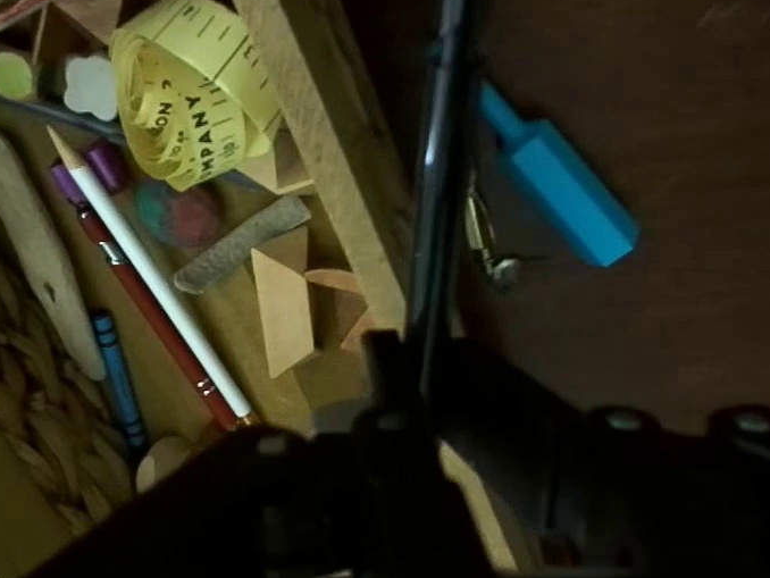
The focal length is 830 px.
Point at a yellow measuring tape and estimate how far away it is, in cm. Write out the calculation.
Location: (200, 112)
Edges: (150, 8), (227, 170)
Size in the image = √((227 - 150)² + (170 - 8)²) = 179 px
True size ≈ 6.3 cm
Distance = focal length × true size / size in the image = 830 × 6.3 / 179 = 29.2 cm
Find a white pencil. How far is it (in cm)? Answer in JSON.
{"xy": [89, 184], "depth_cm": 33.8}
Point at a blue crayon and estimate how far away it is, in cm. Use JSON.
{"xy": [119, 383], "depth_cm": 39.7}
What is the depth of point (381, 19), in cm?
32.3
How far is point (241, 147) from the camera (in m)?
0.306
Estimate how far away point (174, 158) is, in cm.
30.7
